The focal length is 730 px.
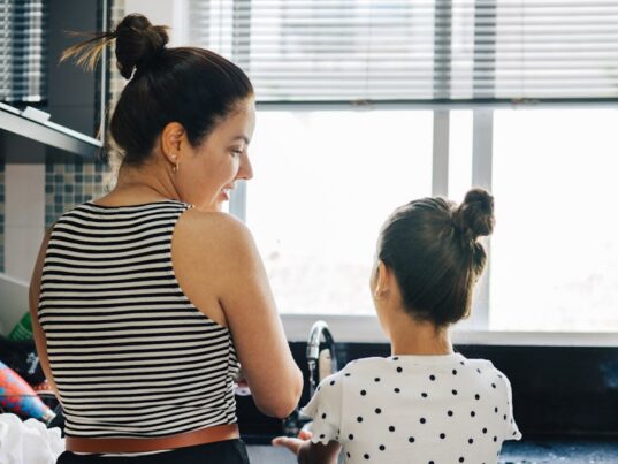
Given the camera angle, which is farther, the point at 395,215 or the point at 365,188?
the point at 365,188

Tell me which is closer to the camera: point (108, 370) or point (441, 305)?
point (108, 370)

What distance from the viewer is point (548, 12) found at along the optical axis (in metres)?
1.99

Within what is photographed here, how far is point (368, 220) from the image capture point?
2.13 meters

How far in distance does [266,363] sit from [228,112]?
0.31 m

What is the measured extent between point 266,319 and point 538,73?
1441mm

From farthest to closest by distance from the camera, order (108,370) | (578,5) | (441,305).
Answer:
(578,5) → (441,305) → (108,370)

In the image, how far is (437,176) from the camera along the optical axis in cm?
210

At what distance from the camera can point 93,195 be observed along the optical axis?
2085 millimetres

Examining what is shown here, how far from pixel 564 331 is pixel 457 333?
0.31m

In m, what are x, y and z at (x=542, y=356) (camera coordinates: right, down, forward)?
(0.61, 0.32, 1.89)

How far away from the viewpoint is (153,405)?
81 cm

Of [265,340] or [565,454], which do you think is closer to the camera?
[265,340]

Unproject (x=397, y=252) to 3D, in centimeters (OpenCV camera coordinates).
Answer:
(15, 3, 121)

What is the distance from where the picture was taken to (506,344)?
1912 mm

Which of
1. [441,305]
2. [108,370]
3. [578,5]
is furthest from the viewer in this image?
[578,5]

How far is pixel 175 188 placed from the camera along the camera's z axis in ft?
3.00

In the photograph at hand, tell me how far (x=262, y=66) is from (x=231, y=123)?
1228 mm

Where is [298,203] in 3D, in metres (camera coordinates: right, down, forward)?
(-0.03, -0.09, 2.17)

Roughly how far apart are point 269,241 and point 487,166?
2.20 feet

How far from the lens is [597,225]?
205 centimetres

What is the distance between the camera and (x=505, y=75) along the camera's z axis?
1.99m

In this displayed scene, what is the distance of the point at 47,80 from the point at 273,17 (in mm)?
645
